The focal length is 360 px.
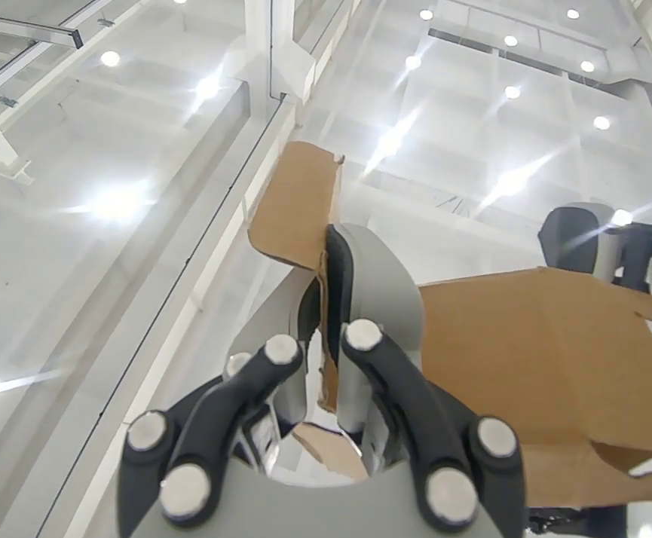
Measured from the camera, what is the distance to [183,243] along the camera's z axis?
14.265 ft

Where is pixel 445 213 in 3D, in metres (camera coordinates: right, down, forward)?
(1.542, -0.690, 4.564)

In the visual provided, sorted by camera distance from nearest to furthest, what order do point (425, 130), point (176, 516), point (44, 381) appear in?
1. point (176, 516)
2. point (44, 381)
3. point (425, 130)

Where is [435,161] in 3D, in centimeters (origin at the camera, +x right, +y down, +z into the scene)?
(150.9, -142.3, 480.8)

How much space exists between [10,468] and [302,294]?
4612 mm

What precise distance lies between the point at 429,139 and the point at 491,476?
5.376m

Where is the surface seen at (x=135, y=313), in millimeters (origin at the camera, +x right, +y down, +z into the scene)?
(-2086, 508, 3983)

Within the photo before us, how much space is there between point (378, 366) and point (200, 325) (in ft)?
14.921

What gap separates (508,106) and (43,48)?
624.2 cm

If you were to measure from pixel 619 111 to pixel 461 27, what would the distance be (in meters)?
2.602

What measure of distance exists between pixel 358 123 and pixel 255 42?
5.720 ft

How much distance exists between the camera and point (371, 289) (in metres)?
0.101

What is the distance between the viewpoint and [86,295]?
369.6 centimetres

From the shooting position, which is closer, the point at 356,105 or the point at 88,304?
the point at 88,304

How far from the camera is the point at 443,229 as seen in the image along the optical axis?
450.3 centimetres

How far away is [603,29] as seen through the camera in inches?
216.47

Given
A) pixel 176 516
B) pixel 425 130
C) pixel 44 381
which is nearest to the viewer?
pixel 176 516

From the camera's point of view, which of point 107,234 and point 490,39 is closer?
point 107,234

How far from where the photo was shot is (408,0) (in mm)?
5813

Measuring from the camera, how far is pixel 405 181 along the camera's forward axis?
474.9 cm

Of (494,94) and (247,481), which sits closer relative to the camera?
(247,481)

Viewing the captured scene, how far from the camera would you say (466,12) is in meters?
5.641

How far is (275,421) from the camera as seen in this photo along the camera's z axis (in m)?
0.087
